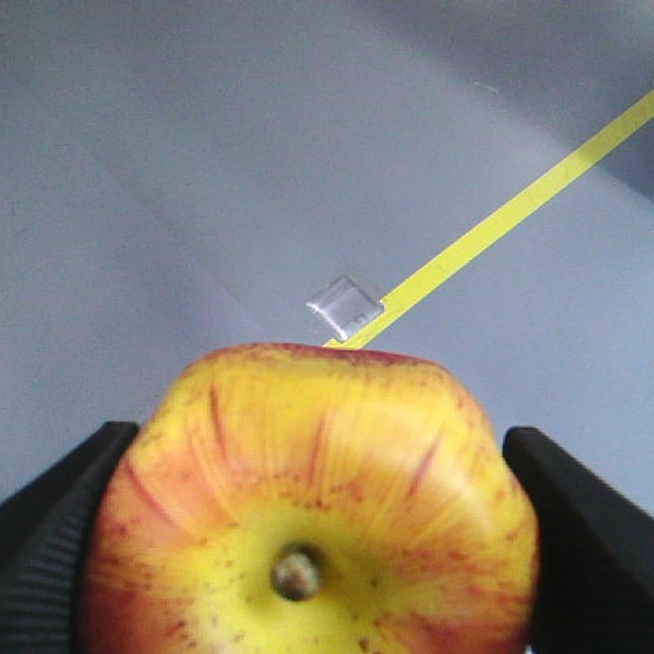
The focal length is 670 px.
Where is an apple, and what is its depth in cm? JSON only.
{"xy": [312, 500], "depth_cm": 9.4}
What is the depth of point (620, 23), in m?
1.721
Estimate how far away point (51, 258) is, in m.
1.405
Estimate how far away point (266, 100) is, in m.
1.644
